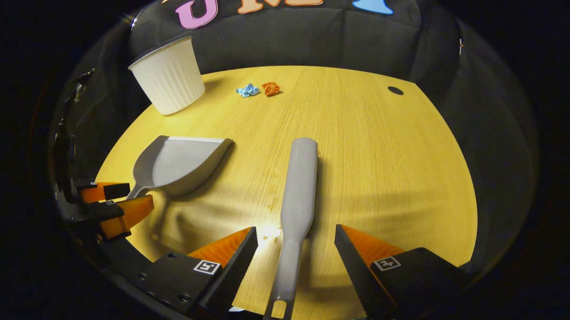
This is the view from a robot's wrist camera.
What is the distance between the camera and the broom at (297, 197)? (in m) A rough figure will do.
0.17m
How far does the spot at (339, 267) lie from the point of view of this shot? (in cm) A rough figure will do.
15cm
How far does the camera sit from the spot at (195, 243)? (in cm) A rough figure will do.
19cm
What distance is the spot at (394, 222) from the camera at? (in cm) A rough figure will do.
18cm
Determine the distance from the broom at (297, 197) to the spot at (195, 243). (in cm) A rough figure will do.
18cm
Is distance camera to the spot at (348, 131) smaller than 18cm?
nope
